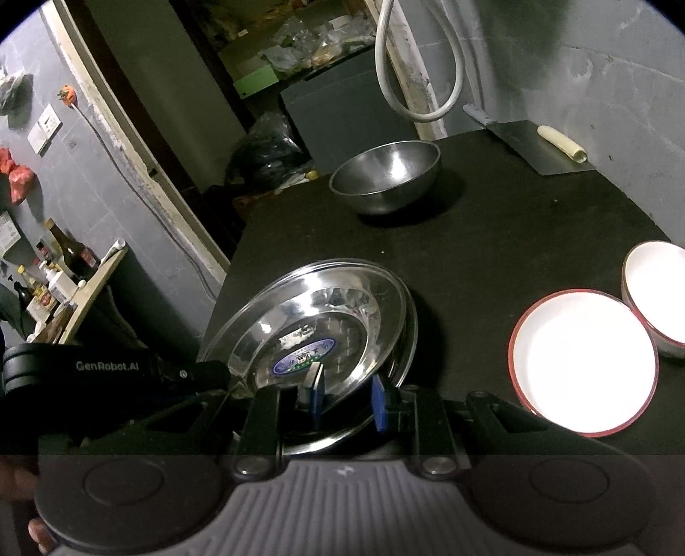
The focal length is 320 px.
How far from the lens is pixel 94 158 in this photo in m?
0.62

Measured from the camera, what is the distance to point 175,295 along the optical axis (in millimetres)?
1002

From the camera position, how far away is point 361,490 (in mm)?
48

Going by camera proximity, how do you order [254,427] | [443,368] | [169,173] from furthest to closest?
[169,173] > [443,368] > [254,427]

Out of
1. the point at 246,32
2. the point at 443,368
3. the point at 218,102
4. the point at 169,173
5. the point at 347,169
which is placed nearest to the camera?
the point at 443,368

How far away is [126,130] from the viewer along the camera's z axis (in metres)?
0.61

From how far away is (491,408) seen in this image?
3.00 inches

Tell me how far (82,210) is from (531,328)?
1.16 metres

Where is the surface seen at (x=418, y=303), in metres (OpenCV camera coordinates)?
(0.054, 0.006, 0.246)

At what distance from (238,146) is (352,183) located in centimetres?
151.1

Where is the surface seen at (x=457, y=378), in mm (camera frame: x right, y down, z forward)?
(69, 53, 191)

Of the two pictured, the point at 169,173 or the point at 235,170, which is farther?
the point at 235,170

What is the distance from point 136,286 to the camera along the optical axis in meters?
0.96

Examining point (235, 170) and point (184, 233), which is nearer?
point (184, 233)

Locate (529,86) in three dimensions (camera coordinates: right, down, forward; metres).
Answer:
(0.262, -0.305, 0.331)

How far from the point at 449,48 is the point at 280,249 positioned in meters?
0.56

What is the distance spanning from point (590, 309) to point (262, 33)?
6.589 feet

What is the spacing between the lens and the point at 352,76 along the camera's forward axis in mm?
869

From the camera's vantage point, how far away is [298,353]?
211 millimetres

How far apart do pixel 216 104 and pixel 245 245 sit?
163.0 cm

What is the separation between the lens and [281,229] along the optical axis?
0.42m

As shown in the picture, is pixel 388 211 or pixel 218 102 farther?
pixel 218 102

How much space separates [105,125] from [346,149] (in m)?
0.81
